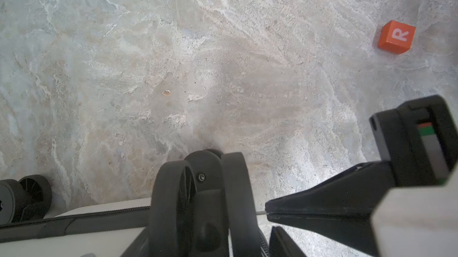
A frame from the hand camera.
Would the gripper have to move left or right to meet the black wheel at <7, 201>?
left
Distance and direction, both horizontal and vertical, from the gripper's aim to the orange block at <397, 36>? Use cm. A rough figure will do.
right: 23; up: 5
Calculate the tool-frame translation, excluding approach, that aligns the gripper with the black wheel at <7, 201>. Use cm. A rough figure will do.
left: 26; down: 11
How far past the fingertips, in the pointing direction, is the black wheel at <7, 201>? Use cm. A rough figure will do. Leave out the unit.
12
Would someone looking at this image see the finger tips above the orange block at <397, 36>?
no
